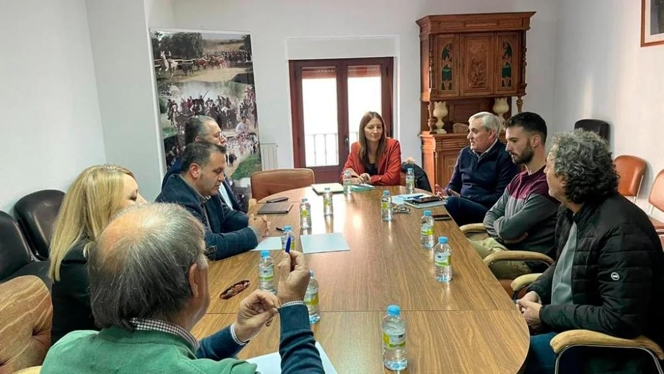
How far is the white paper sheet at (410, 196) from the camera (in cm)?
328.1
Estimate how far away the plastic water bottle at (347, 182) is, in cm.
378.1
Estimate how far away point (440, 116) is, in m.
5.715
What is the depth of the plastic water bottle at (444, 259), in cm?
187.3
